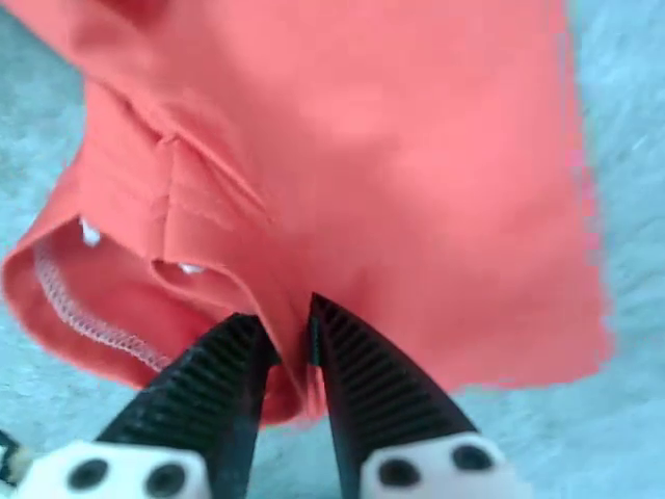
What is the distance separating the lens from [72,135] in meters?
0.164

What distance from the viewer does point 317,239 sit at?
0.532ft

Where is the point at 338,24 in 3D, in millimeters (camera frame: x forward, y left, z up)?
(133, -3, 62)

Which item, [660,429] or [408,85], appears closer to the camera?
[408,85]

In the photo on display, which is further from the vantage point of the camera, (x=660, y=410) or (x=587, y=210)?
(x=660, y=410)

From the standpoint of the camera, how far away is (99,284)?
160 millimetres

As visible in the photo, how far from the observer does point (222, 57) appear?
13.8 cm

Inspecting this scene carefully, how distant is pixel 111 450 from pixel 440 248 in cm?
12.1

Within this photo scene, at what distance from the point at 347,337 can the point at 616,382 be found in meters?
0.151

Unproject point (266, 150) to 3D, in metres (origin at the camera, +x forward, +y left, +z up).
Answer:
(0.150, 0.019, 0.030)

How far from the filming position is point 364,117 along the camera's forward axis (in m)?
0.145

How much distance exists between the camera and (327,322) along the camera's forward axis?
125mm

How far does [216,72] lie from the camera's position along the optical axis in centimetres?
14.0

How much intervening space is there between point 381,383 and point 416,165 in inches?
3.09

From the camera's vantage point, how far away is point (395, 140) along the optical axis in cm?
14.8

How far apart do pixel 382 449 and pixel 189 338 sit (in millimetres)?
103

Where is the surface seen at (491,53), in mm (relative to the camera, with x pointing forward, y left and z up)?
(141, -49, 57)

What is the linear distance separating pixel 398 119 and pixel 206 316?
0.094 metres

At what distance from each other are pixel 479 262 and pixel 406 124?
57 mm

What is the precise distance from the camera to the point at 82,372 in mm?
215
